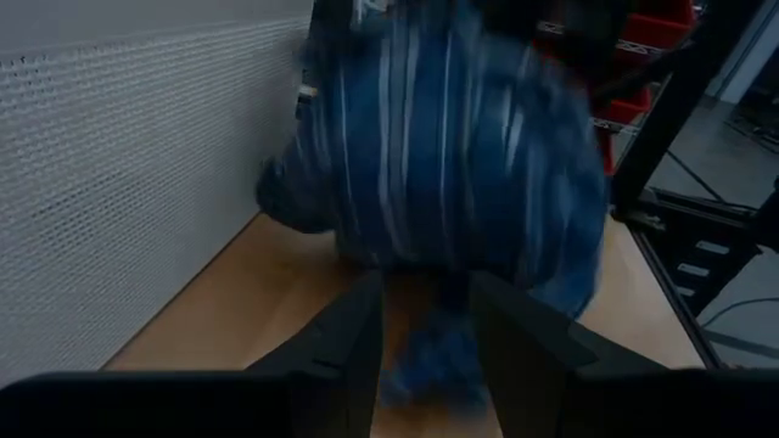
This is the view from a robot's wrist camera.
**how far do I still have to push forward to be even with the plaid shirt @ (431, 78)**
137 mm.

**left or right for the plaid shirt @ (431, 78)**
Right.

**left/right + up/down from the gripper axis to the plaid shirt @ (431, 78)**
Right: 11 mm, up: 56 mm.

